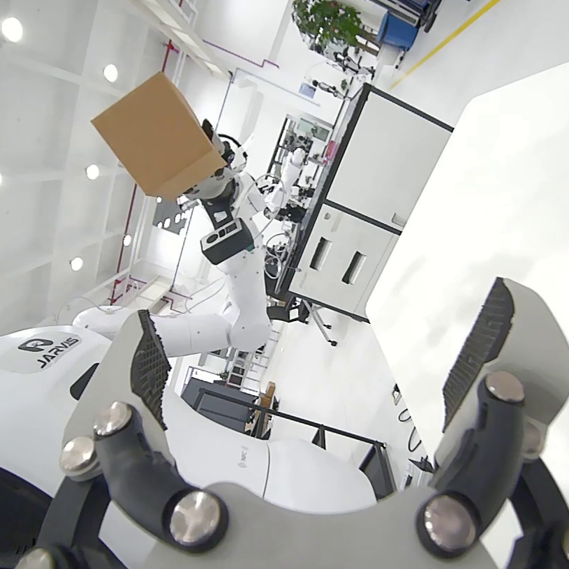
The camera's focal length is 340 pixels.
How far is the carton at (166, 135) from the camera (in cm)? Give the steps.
True size ≈ 8.0 cm
Edges: (124, 166), (195, 115)
Apparent size = √((195 − 124)² + (166 − 115)²) = 87 px
Depth = focal length × true size / apparent size = 340 × 8.0 / 87 = 31.3 cm
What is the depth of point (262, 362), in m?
5.75
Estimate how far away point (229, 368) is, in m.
5.57
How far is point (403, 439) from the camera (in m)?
1.71
